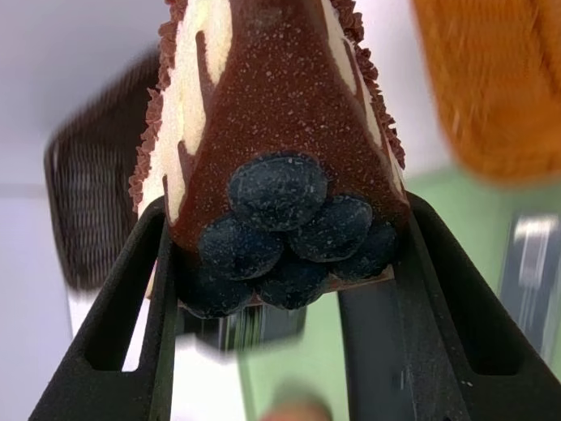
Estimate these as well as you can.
[request] Compare the depth of the surface at (81, 36) and the surface at (551, 66). Which is farther?
[reply] the surface at (81, 36)
[request] How far from the surface at (391, 198) is the surface at (81, 36), in inches?
[reply] 15.8 inches
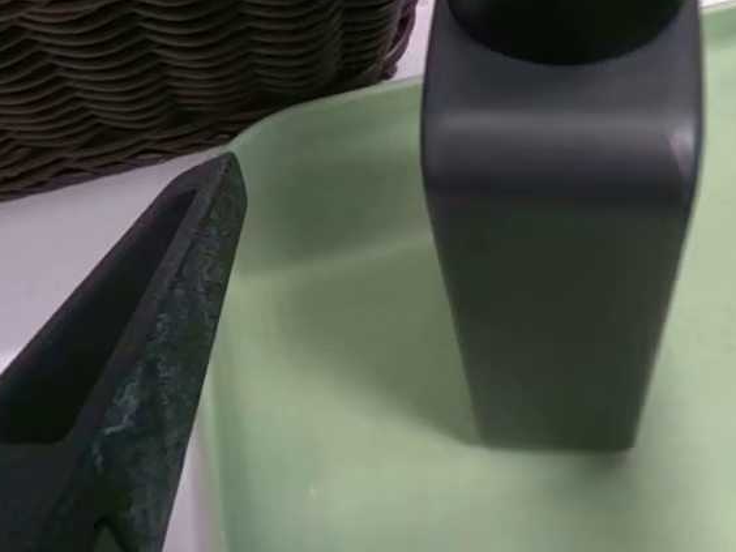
[request] Compare the depth of the upright pump bottle at pixel (557, 167) and the surface at (726, 158). Which is farther?
[reply] the surface at (726, 158)
[request] How far from the surface at (726, 158) is the upright pump bottle at pixel (557, 167), in inches?
[reply] 5.4 inches
